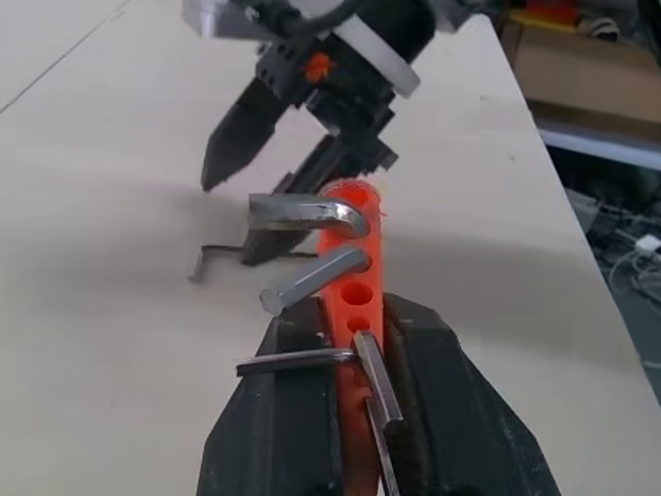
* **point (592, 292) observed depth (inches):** 12.5
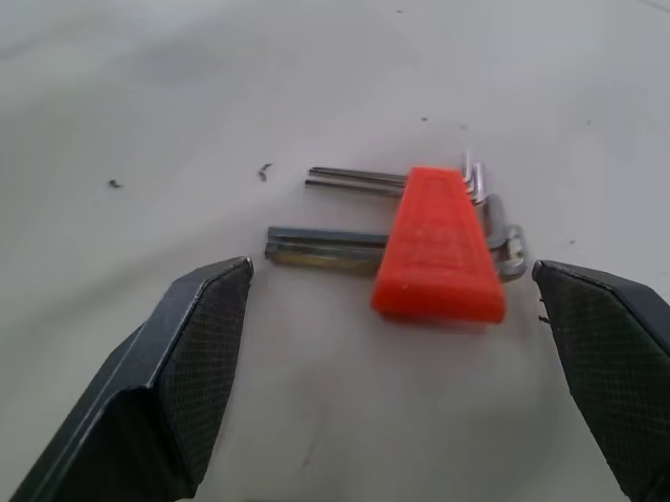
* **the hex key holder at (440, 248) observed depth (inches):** 3.8
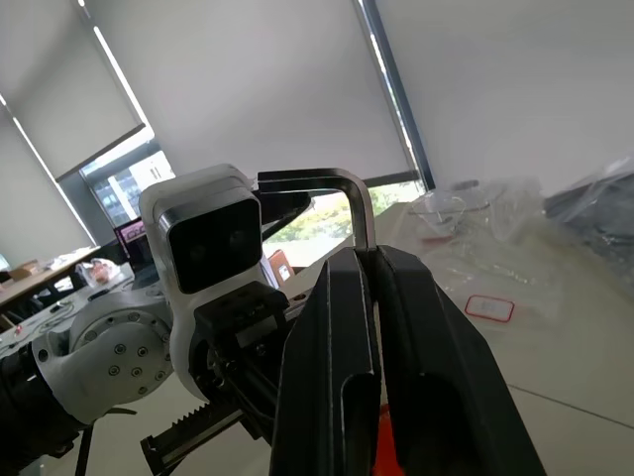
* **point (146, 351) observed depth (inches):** 8.6
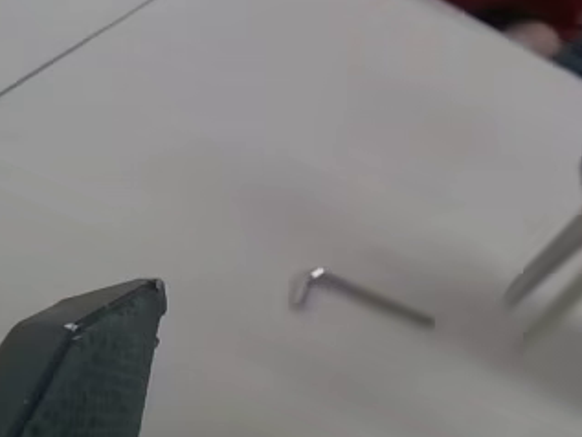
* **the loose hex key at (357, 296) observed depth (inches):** 12.6
